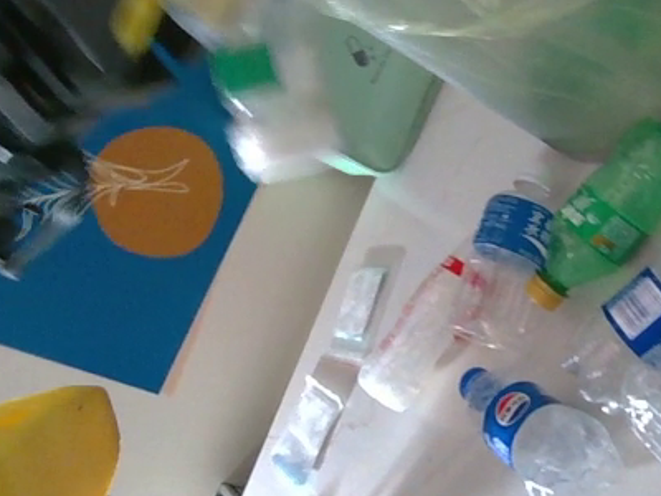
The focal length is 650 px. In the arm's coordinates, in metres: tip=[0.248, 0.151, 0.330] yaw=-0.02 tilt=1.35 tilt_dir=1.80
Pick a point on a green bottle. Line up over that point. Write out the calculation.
Green bottle: pixel (610, 205)
Going straight down, the gripper lands: below the image
Gap right in the image ≈ -0.096 m
Gap up in the image ≈ 0.271 m
Image right, in the arm's axes = (cos(yaw), sin(yaw)) = (cos(-0.02), sin(-0.02)) = (1.000, -0.020)
Image up, in the arm's axes = (-sin(yaw), cos(yaw)) = (0.020, 1.000)
Move = gap right × image right + gap up × image up = -0.096 × (1.000, -0.020) + 0.271 × (0.020, 1.000) = (-0.091, 0.273) m
Target = tip + move = (0.248, 0.151) + (-0.091, 0.273) = (0.157, 0.424) m
Distance to move = √((-0.091)² + 0.273²) = 0.288 m
Already lined up (within 0.02 m)? 0.288 ≥ 0.02, so no
